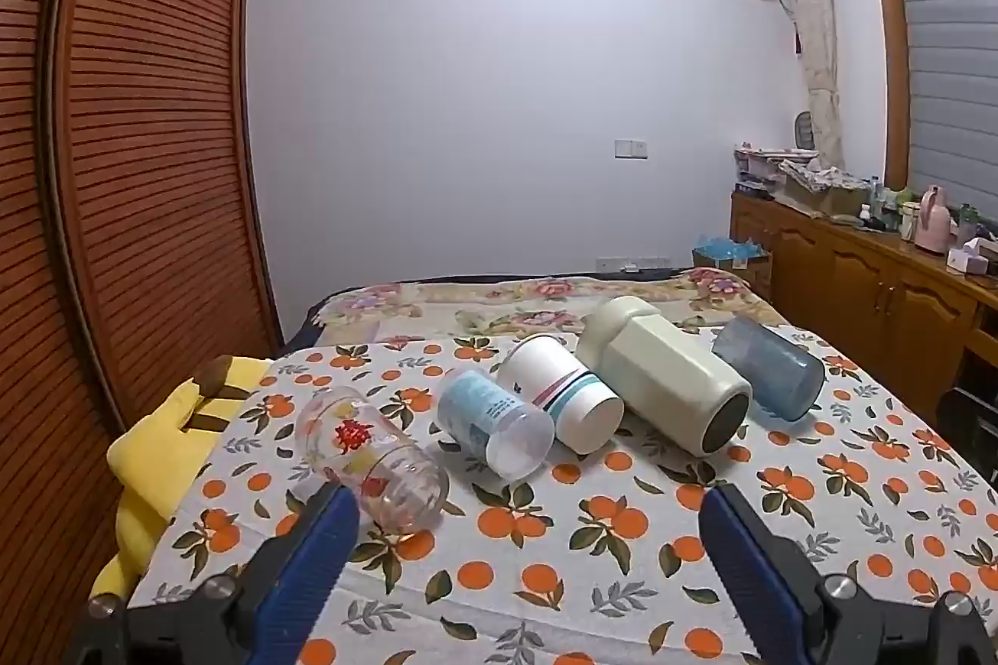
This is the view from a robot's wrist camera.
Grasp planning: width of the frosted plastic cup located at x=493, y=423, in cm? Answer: roughly 5 cm
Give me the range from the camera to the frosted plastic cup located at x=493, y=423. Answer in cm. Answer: Around 30 cm.
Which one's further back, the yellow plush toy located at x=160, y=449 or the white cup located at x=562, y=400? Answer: The yellow plush toy is deeper.
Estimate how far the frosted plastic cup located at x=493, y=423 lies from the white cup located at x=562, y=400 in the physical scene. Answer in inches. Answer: The distance is about 2 in.
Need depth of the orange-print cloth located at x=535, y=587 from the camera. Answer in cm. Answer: Roughly 24 cm from the viewpoint.
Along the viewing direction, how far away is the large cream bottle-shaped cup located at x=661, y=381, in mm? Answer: Around 334 mm.
